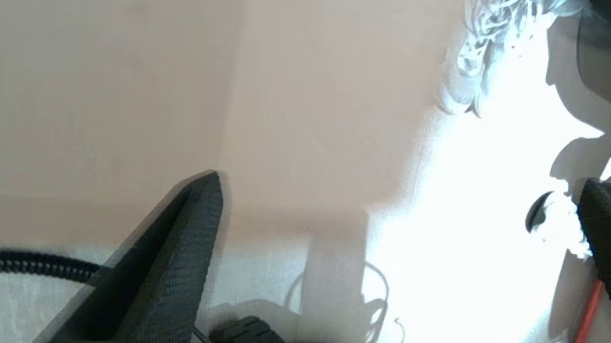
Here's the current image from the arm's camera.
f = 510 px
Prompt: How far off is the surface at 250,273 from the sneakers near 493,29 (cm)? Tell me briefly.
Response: Measured in 3D, the distance from the sneakers near 493,29 to the surface at 250,273 is 48.1 cm.

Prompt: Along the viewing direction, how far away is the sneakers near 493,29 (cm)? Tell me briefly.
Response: The range from the camera to the sneakers near 493,29 is 71.0 cm.

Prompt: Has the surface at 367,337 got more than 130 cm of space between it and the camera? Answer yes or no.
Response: No.

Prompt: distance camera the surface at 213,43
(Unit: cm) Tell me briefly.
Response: The estimated depth of the surface at 213,43 from the camera is 54.1 cm.

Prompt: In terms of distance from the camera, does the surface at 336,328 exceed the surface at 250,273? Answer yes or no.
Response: Yes.

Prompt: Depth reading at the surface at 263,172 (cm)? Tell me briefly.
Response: The distance between the lens and the surface at 263,172 is 66.1 cm.

